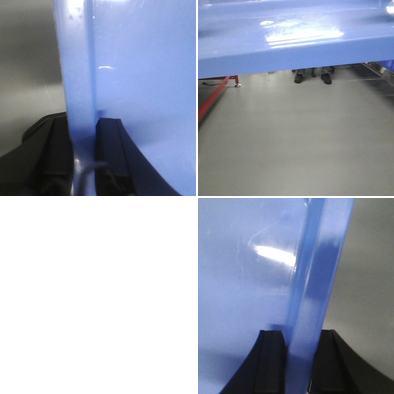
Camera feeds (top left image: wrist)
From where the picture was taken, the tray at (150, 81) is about 13.8 cm away.
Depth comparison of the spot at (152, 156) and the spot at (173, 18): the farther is the spot at (152, 156).
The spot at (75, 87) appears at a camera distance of 9.0 cm.
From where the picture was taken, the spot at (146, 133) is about 15.3 cm away.
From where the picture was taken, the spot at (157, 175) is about 7.3 cm away.
